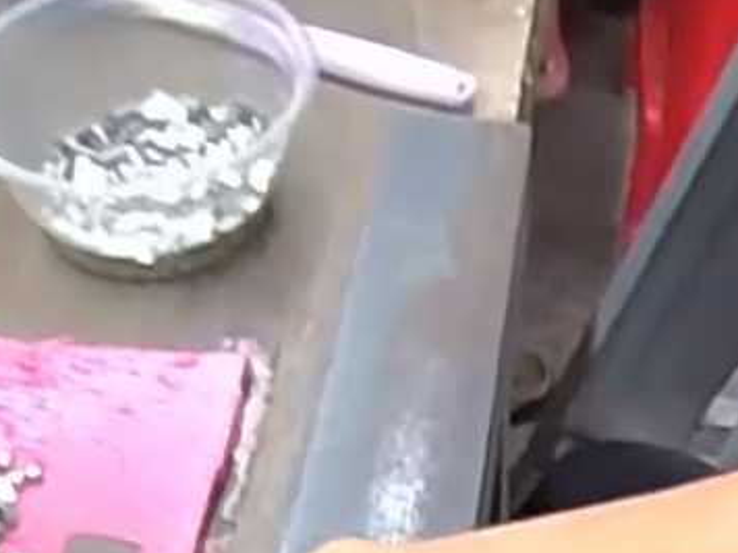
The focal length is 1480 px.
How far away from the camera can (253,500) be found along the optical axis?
40.4cm

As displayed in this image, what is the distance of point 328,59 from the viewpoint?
1.739ft

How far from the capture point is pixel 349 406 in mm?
420

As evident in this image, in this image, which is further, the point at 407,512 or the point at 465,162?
the point at 465,162

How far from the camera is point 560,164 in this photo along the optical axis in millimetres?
1547

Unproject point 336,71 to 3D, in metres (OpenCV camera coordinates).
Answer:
(-0.011, -0.073, 0.531)

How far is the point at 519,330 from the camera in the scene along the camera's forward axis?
145.3 centimetres

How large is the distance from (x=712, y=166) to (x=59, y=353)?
0.547m

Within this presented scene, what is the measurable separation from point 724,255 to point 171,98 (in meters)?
0.528

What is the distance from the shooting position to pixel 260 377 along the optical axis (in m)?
0.432

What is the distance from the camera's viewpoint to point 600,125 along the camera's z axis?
161.5 centimetres

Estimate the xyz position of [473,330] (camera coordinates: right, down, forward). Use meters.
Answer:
(0.031, 0.016, 0.435)

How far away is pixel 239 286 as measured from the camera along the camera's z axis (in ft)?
1.515

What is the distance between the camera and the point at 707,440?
1110 millimetres

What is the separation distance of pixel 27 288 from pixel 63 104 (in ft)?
0.214

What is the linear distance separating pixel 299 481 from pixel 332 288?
0.246 feet

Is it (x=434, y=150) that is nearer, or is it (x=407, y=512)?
(x=407, y=512)

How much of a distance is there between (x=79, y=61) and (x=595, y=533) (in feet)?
0.874

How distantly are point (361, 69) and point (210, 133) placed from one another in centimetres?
6.5

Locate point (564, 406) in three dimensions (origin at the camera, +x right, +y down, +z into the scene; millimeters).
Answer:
(145, 97, 1090)
